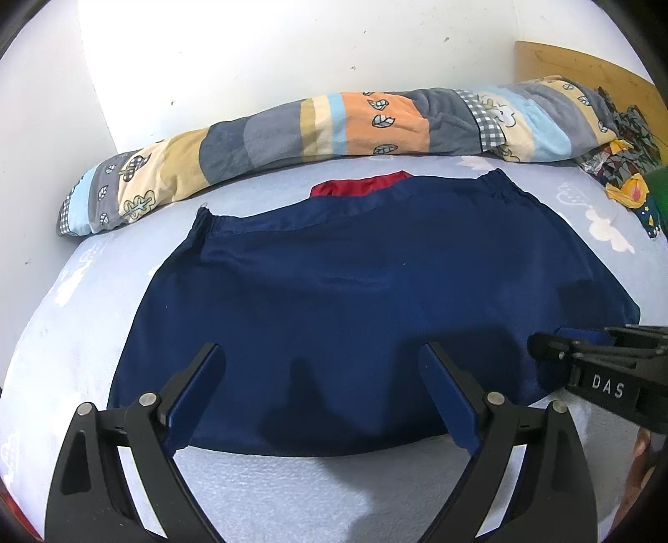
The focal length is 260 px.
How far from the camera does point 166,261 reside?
0.284 meters

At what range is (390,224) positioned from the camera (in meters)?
0.264

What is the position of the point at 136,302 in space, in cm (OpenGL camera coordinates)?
(-26.2, -3.9, -29.4)

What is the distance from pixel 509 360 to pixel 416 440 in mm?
82

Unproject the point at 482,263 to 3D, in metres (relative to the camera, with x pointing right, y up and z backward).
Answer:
(0.140, 0.010, -0.194)

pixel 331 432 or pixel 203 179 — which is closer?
pixel 331 432

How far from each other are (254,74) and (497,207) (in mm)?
939

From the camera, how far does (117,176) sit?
0.477m

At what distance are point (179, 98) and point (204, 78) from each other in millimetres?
133

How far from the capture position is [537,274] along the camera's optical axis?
0.177 meters

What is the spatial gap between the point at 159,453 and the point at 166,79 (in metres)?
1.178

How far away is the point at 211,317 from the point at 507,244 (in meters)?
0.304

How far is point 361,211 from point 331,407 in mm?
229

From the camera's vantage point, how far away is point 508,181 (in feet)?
0.991

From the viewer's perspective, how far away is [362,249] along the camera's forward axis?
0.238 m

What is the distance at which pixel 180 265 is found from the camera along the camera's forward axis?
28.6 centimetres

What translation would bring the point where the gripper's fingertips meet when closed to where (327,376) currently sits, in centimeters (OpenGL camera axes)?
(0.5, -3.6, -3.6)

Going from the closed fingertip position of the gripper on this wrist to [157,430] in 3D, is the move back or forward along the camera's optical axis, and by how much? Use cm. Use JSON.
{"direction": "back", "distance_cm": 7.5}

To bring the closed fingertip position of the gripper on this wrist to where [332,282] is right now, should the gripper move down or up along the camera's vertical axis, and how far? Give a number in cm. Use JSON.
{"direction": "up", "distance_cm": 2.7}

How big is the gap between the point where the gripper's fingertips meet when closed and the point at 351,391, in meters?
0.052

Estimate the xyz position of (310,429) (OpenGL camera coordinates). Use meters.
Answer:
(-0.007, -0.100, -0.144)

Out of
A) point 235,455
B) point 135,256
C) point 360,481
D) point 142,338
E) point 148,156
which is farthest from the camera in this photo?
point 148,156

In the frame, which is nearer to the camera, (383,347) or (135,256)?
(383,347)

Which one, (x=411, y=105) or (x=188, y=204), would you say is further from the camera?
(x=188, y=204)

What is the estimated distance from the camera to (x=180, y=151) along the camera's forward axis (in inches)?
18.40

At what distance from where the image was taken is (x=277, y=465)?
13.6 centimetres

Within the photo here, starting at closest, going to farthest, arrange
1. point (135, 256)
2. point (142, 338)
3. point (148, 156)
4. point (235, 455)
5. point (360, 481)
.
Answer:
1. point (360, 481)
2. point (235, 455)
3. point (142, 338)
4. point (135, 256)
5. point (148, 156)
